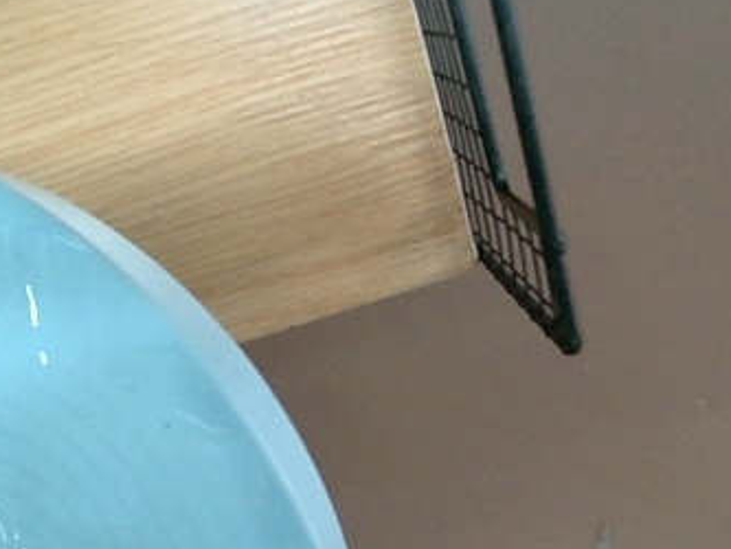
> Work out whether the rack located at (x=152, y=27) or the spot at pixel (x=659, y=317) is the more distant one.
spot at pixel (x=659, y=317)
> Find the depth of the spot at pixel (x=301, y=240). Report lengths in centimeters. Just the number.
27.6
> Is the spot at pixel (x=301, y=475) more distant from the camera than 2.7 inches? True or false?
True.
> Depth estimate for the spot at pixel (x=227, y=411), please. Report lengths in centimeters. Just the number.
15.8
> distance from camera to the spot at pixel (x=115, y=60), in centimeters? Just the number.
25.8
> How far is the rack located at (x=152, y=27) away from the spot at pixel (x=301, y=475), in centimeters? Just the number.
16.1
